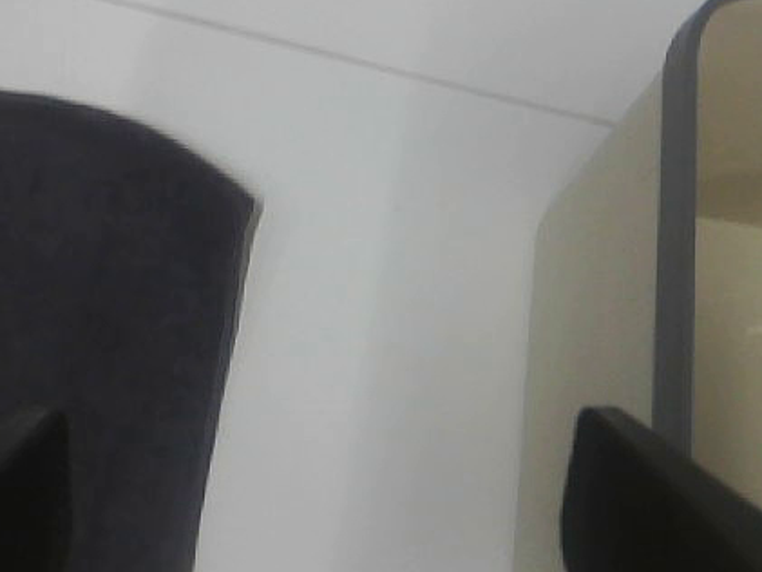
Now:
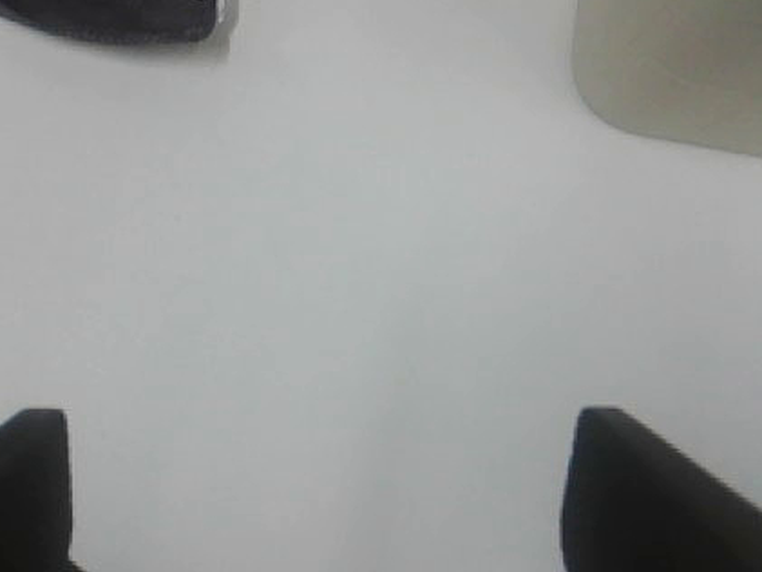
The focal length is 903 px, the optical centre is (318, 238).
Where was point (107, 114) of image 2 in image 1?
out of view
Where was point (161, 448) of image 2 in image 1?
out of view
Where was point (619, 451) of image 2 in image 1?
on the gripper
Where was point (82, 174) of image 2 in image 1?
out of view
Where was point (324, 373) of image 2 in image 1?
out of view
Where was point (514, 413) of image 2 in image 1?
out of view
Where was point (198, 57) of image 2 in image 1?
out of view
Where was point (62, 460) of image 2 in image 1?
on the gripper
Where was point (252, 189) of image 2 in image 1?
out of view
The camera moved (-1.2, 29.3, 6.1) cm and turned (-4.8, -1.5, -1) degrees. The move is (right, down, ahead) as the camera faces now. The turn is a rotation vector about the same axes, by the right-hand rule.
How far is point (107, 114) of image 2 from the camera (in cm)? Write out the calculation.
Same point in image 1: out of view, so can't triangulate
Estimated depth ≈ 36.0 cm
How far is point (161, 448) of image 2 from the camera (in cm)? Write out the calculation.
Same point in image 1: out of view, so can't triangulate
Estimated depth ≈ 33.1 cm
